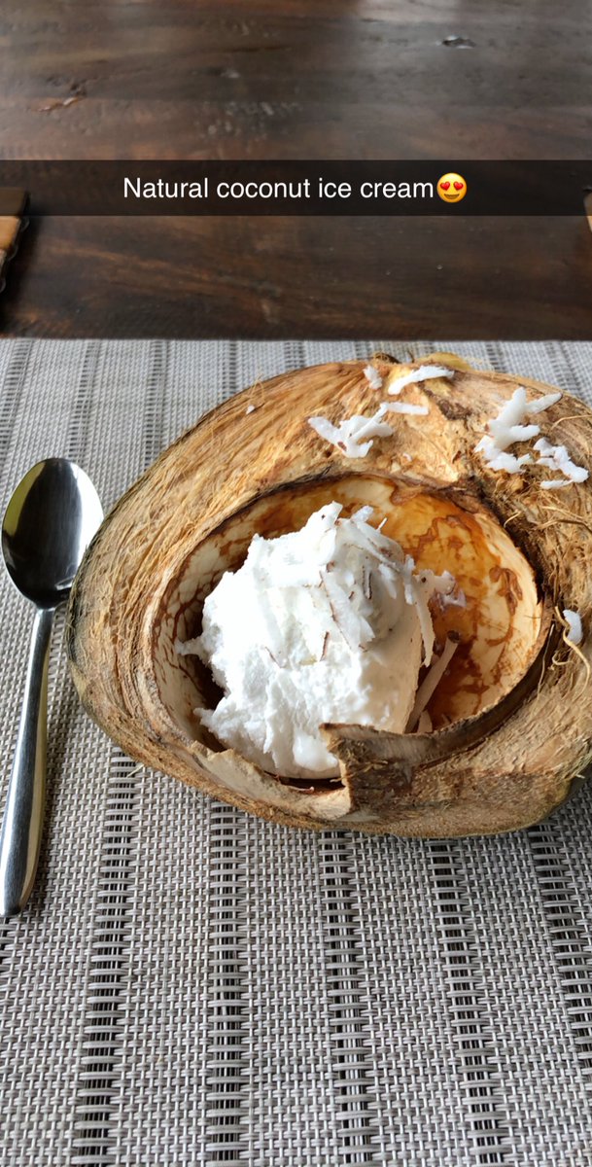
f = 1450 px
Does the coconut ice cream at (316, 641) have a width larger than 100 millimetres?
nope
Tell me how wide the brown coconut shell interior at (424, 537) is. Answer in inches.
4.0 inches
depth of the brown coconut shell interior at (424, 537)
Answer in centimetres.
40.9 centimetres
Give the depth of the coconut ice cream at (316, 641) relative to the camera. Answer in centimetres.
36.7 centimetres
